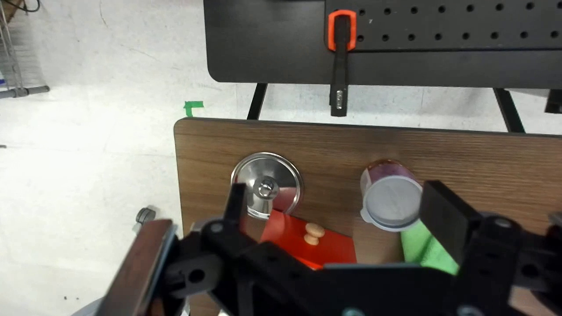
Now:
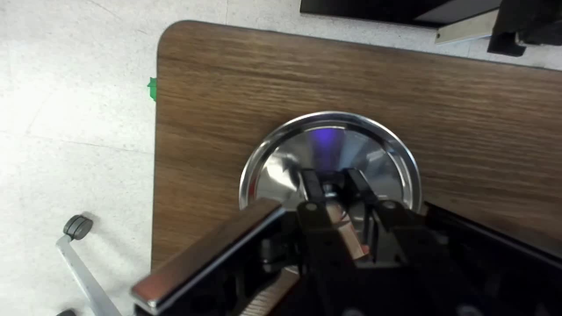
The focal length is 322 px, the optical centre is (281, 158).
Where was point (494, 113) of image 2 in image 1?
[302, 144]
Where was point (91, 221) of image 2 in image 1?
[154, 211]
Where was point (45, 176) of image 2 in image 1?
[119, 180]
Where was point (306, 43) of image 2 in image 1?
[229, 124]
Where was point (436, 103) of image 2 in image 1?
[280, 142]
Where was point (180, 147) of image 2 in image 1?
[188, 166]
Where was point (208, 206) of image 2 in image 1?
[202, 189]
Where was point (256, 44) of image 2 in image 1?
[211, 126]
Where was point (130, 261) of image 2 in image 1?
hidden
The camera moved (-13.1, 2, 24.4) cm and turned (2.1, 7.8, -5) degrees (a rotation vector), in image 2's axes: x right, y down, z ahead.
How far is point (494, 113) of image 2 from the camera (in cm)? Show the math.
In image 1: (302, 144)
Lens distortion: small
Without the rotation = (302, 144) rotated by (-2.1, -7.8, 5) degrees = (259, 156)
Parallax in x = 259 − 494 = -235 px
Pixels from centre = 259 − 281 = -22 px
Depth = (focal length × move right − pixels from centre × move ahead) / parallax = (322 × (-13.1) − (-22) × 24.4) / (-235) = (-4218.2 − (-536.8)) / (-235) = -3681.4 / (-235) = 15.7 cm
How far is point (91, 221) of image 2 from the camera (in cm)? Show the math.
In image 1: (154, 211)
Lens distortion: small
Without the rotation = (154, 211) rotated by (-2.1, -7.8, 5) degrees = (94, 213)
Parallax in y = 213 − 221 = -8 px, too small to triangulate
Estimated depth ≈ 101.4 cm
